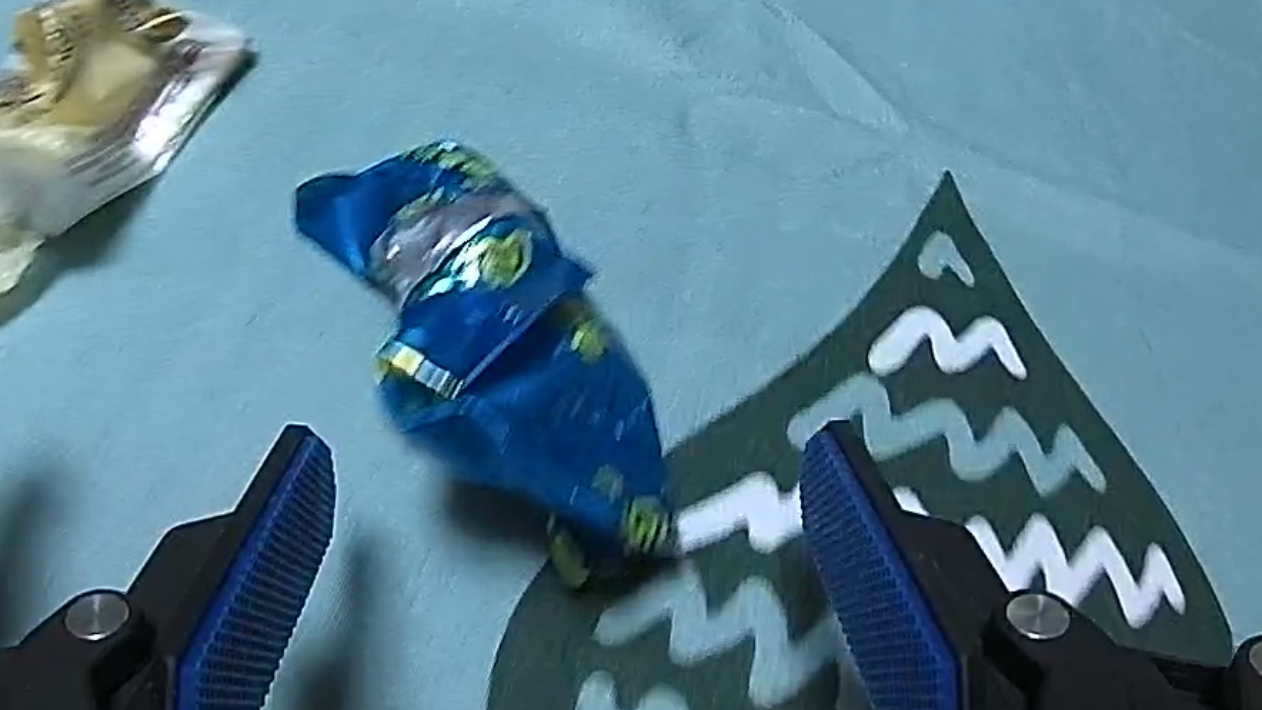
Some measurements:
how far is the crumpled blue foil wrapper at (x=504, y=352) from the yellow wrapper at (x=70, y=135) in real life
No need to be exact.
Answer:
~4 in.
Check whether the width of the crumpled blue foil wrapper at (x=504, y=352) is under 0.8 in.
Answer:
No.
what is distance of the yellow wrapper at (x=70, y=135) to the camera
No need to be exact.
Answer:
~6 in.
Report the depth value at the crumpled blue foil wrapper at (x=504, y=352). No need to be exact.
Answer:
~5 in.
